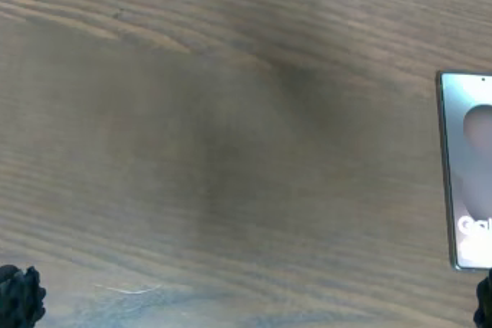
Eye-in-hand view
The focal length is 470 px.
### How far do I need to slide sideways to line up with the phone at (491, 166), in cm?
right by 18.9

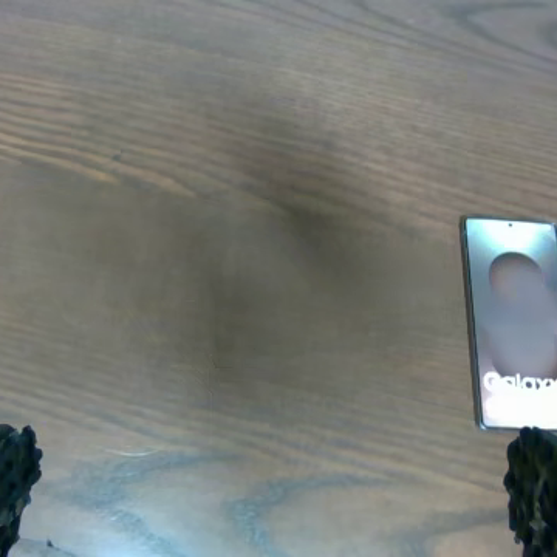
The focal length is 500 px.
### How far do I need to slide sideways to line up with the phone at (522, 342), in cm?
right by 18.6

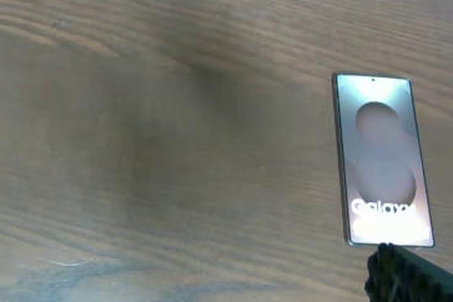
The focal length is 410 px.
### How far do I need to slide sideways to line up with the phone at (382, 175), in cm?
right by 18.9

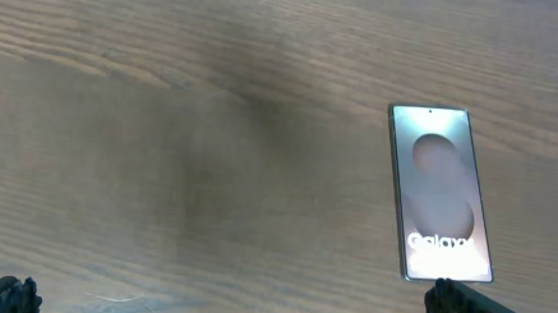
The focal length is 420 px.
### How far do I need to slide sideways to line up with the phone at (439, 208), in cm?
right by 18.9

